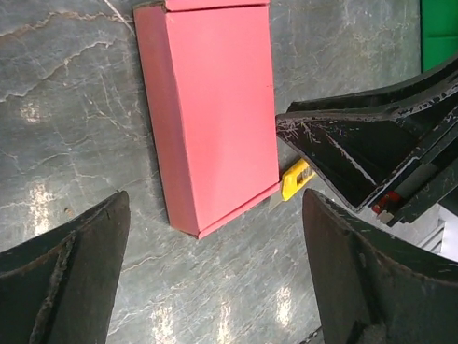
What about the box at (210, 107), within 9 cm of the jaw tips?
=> yes
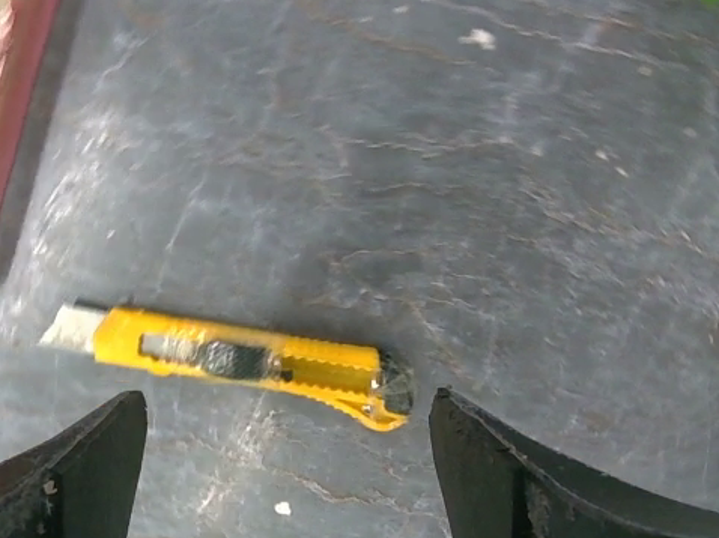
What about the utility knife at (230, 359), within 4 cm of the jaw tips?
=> no
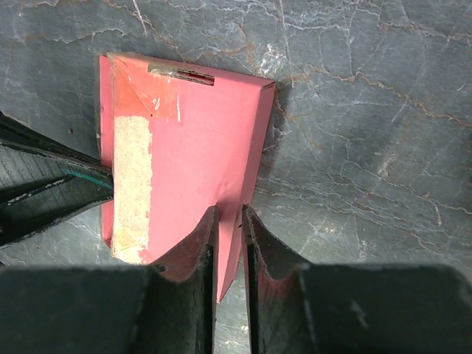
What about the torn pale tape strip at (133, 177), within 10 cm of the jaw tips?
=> yes
